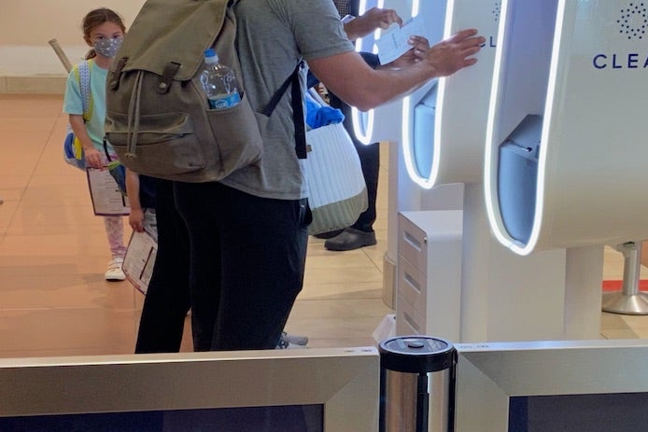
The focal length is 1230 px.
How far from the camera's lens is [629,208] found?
2740mm

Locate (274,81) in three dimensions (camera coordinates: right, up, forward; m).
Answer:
(-0.11, 0.30, 2.79)

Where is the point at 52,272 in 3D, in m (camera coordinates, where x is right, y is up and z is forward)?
(-1.30, -0.28, 6.03)

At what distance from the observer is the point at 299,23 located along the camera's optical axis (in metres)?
2.75

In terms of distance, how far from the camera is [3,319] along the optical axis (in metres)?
5.23

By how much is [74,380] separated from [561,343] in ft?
1.45

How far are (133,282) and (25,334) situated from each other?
1.25 meters

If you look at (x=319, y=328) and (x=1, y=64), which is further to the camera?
(x=1, y=64)

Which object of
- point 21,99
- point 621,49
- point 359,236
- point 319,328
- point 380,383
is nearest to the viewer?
point 380,383

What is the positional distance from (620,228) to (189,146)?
985mm

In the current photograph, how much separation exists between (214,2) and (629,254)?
318 cm

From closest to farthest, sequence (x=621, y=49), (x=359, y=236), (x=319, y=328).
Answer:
(x=621, y=49) → (x=319, y=328) → (x=359, y=236)

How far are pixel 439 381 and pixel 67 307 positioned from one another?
4.46 meters

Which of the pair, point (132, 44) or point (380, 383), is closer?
point (380, 383)

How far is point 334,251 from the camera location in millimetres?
6564

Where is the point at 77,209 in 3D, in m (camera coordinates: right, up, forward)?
(-1.50, 0.04, 7.67)

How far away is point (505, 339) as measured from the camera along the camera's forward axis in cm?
414

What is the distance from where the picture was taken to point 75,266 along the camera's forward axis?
6.16m

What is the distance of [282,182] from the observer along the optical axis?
286 cm

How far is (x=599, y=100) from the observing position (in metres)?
2.62

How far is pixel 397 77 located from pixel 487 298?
114cm

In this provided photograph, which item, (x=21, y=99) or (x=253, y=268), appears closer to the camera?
(x=253, y=268)

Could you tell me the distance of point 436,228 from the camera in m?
4.01
